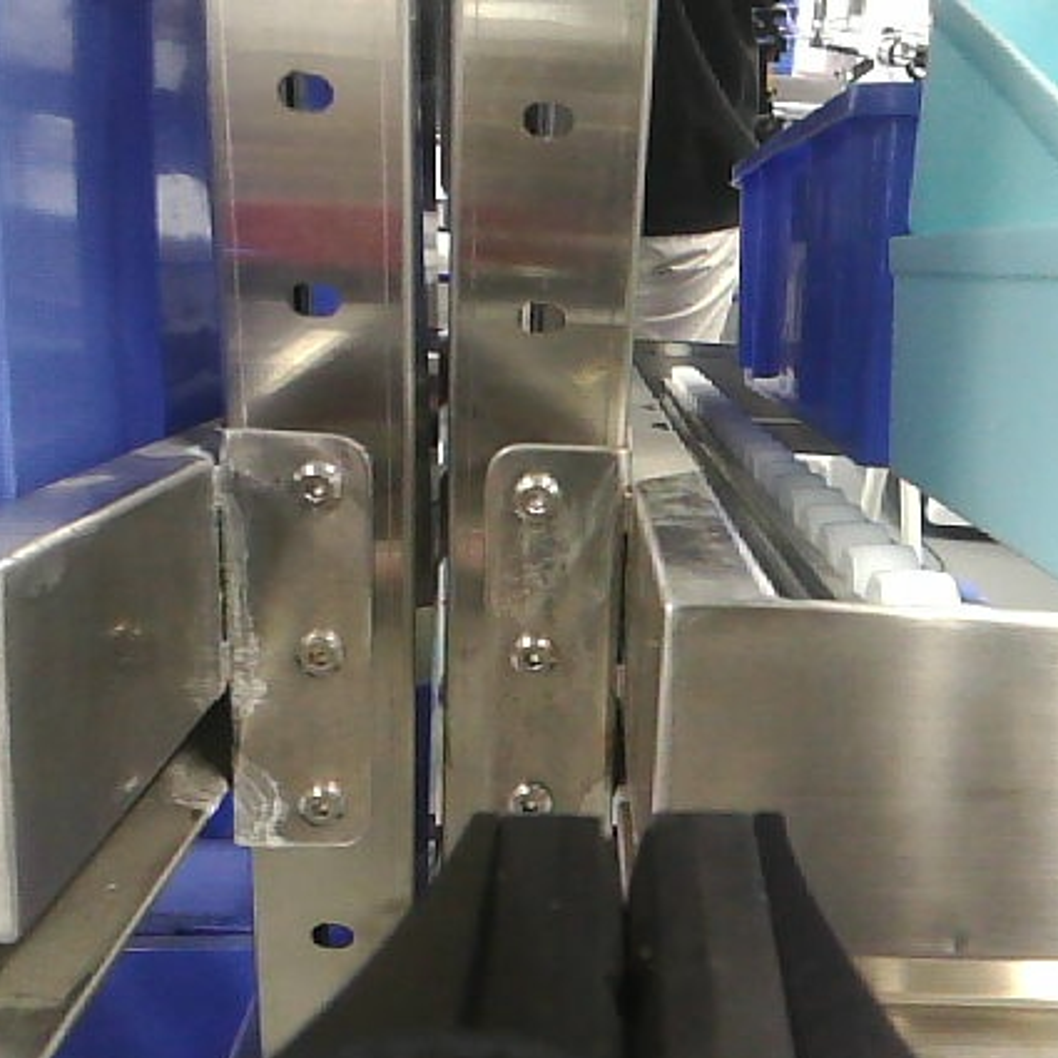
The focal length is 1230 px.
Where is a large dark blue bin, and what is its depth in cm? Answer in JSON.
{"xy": [827, 185], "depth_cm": 65.5}
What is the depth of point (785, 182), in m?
0.750
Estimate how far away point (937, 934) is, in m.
0.245
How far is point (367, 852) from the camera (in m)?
0.380
